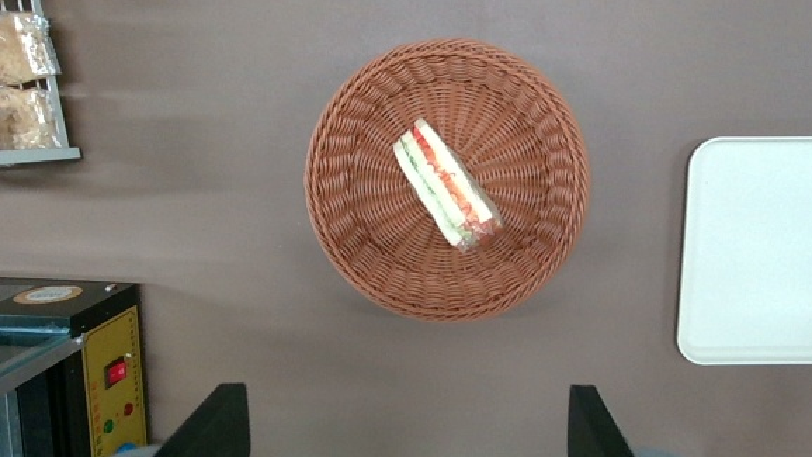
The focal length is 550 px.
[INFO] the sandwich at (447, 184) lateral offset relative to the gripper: Right: 0.8 cm
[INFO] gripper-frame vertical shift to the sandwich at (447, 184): Up: 2.3 cm
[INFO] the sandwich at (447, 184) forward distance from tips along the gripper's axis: 37.1 cm
